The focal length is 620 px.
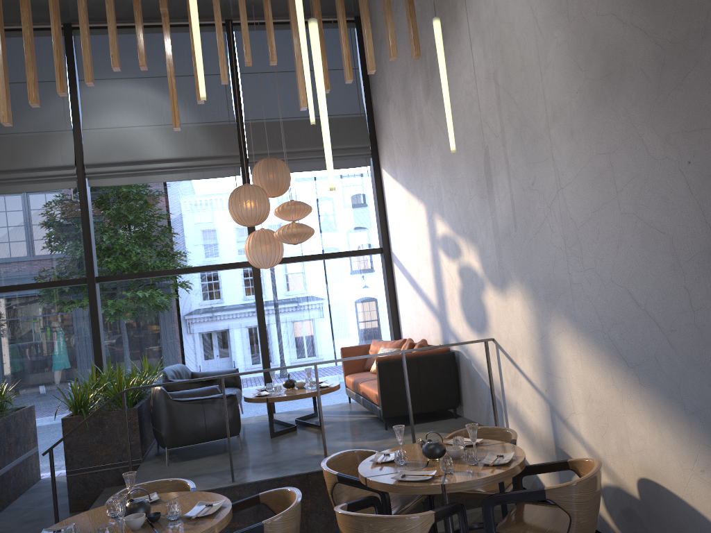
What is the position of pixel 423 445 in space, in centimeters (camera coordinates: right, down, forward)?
(46, 120, 412)

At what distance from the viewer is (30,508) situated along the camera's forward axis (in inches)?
245

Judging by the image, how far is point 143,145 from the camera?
805 centimetres

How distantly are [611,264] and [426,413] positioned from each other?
3662 millimetres

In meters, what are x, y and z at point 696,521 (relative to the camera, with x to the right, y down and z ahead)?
(1.76, 1.32, 3.18)

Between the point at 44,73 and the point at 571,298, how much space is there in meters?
7.17

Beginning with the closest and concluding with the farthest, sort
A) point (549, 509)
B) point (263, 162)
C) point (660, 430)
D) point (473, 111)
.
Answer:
1. point (660, 430)
2. point (549, 509)
3. point (473, 111)
4. point (263, 162)

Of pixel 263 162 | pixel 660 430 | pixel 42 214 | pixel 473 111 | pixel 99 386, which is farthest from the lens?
pixel 42 214

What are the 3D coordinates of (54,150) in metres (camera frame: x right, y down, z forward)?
(-3.83, -1.47, 7.83)

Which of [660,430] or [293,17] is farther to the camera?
[293,17]

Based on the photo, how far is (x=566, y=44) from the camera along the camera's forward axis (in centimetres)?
386

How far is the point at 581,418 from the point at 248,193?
414cm

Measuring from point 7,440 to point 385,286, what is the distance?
16.1ft

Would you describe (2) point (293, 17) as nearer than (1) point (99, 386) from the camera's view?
Yes

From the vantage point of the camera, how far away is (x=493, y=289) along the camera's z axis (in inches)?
210

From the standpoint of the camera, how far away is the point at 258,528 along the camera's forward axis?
3.34 m

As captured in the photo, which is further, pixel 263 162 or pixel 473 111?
pixel 263 162

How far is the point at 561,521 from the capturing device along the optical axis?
3.63 metres

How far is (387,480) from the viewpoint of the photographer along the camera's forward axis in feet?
12.2

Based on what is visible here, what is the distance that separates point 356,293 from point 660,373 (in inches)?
219

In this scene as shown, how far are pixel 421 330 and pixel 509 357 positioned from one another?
240 cm

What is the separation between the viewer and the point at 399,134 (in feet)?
24.8

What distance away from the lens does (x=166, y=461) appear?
5751mm
